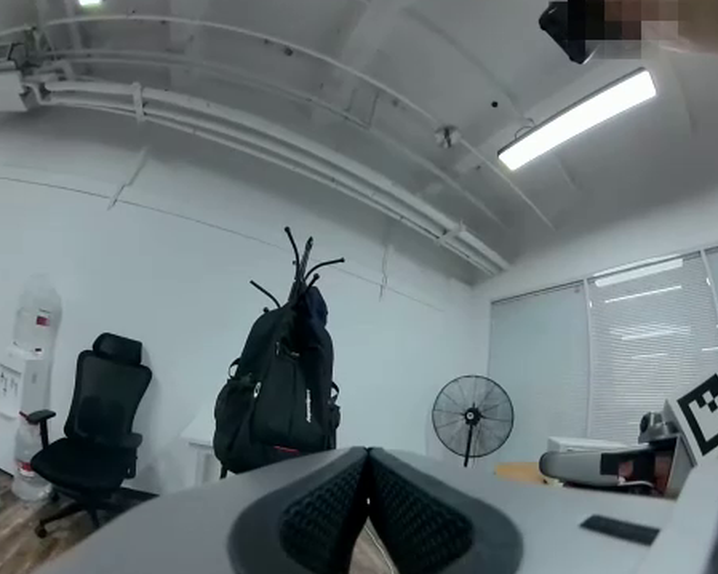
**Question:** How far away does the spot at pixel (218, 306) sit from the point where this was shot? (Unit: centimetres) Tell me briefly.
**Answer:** 161 centimetres, roughly.

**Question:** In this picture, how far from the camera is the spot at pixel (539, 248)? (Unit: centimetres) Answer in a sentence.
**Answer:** It's about 230 centimetres away.

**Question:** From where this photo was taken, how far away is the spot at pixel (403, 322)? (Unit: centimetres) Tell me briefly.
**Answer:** 233 centimetres or so.

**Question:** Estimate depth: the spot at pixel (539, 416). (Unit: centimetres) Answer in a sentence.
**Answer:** It's about 168 centimetres away.

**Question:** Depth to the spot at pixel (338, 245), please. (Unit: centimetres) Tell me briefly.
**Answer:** 224 centimetres from the camera.

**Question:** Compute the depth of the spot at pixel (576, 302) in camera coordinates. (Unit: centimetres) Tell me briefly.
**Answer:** Somewhere near 178 centimetres.

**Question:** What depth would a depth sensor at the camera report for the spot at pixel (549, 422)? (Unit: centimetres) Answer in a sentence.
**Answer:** I'd estimate 158 centimetres.

